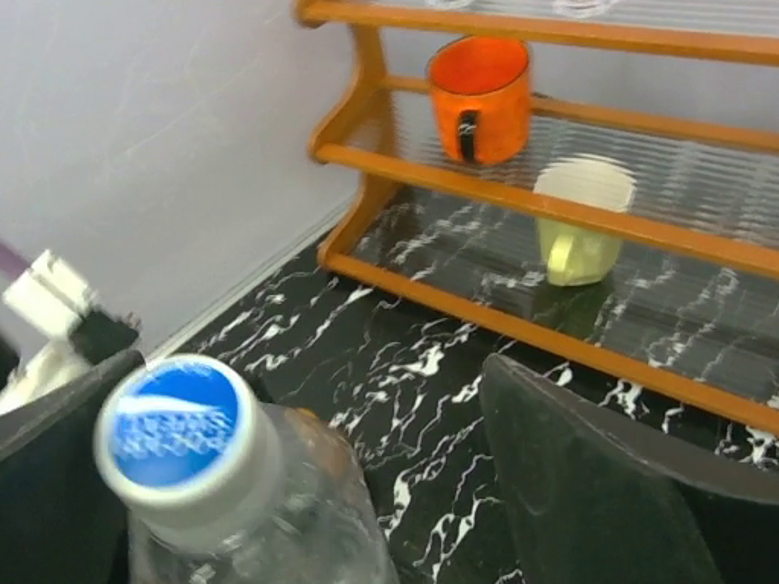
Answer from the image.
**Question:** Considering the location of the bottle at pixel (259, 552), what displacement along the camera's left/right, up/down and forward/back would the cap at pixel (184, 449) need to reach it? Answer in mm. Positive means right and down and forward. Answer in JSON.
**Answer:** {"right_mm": 10, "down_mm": 27, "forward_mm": 22}

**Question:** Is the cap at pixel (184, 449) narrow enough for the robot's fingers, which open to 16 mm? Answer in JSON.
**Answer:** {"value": false}

